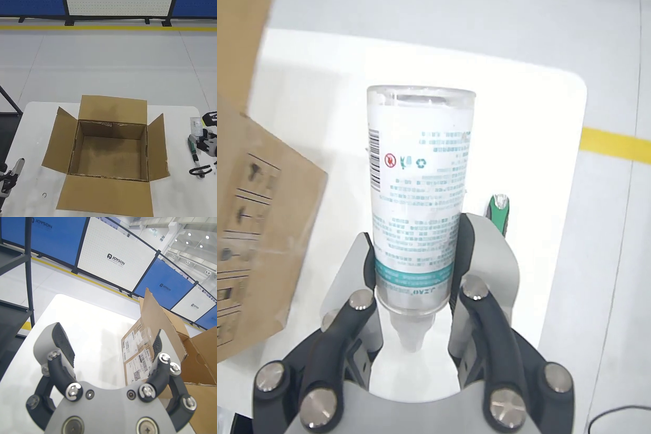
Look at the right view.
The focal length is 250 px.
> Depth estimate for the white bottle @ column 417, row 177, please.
9.0 centimetres
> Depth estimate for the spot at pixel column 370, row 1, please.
110.4 centimetres
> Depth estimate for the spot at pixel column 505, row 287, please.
9.3 centimetres
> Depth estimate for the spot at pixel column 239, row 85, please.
19.6 centimetres
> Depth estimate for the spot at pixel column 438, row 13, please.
108.9 centimetres
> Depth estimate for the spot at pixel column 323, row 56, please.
37.7 centimetres
